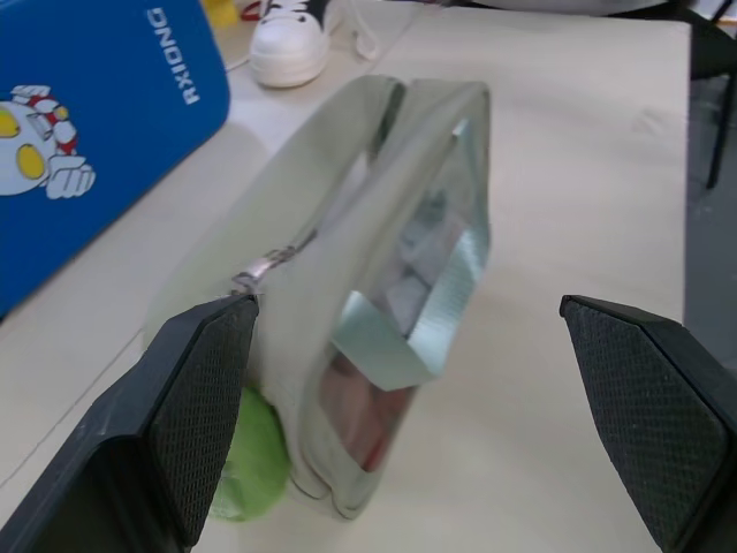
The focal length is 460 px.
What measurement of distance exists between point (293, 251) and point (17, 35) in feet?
1.045

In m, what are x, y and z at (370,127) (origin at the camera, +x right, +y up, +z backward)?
(0.001, 0.083, -0.249)

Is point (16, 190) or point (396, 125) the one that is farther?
point (16, 190)

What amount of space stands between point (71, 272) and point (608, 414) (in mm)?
451

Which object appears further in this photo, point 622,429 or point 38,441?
point 38,441

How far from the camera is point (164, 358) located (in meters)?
0.067

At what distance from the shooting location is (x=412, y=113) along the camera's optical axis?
24.3 centimetres

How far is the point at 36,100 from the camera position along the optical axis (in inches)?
13.64

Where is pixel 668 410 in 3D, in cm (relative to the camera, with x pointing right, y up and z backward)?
(4.4, -2.0, -6.6)

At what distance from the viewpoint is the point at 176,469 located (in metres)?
0.062

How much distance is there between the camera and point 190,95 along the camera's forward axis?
47.5 centimetres

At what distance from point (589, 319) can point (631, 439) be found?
0.023 metres

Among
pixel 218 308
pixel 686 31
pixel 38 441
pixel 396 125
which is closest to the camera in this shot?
pixel 218 308

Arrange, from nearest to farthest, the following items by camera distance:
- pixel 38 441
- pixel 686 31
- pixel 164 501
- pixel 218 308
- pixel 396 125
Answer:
1. pixel 164 501
2. pixel 218 308
3. pixel 396 125
4. pixel 38 441
5. pixel 686 31

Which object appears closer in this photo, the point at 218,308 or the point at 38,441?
the point at 218,308

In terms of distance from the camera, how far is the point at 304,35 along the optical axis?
1.832ft

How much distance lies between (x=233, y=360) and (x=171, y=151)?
454 mm

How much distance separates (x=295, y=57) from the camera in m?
0.552

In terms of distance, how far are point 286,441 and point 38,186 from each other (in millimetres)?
337

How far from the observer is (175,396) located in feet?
0.206

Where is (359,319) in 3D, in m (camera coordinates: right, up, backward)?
(-0.003, -0.015, -0.169)

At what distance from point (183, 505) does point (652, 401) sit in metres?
0.072

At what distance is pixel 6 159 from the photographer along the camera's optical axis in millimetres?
337
